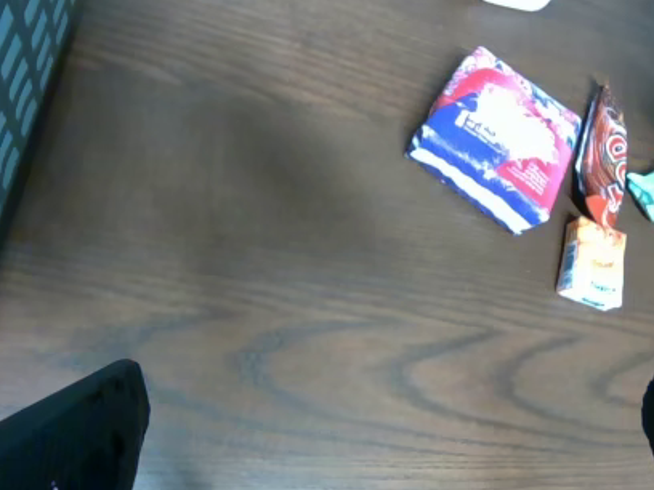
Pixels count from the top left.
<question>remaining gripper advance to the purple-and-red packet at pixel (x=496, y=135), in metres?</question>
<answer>0.360 metres</answer>
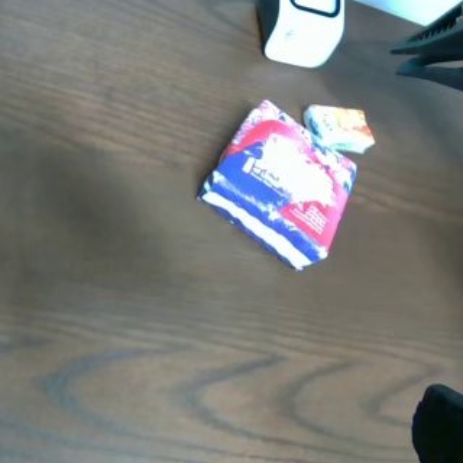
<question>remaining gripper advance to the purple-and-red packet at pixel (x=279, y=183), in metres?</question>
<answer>0.372 metres</answer>
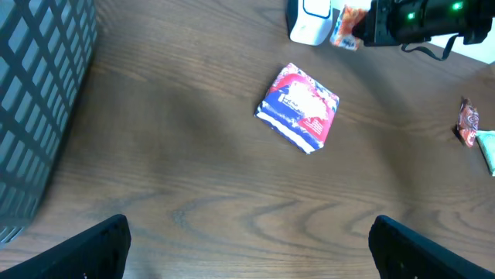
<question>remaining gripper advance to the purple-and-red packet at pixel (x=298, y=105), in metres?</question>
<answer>0.374 metres</answer>
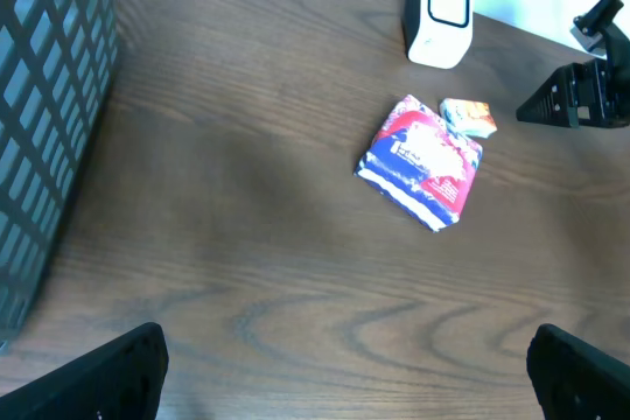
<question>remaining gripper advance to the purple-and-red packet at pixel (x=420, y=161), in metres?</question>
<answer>0.357 metres</answer>
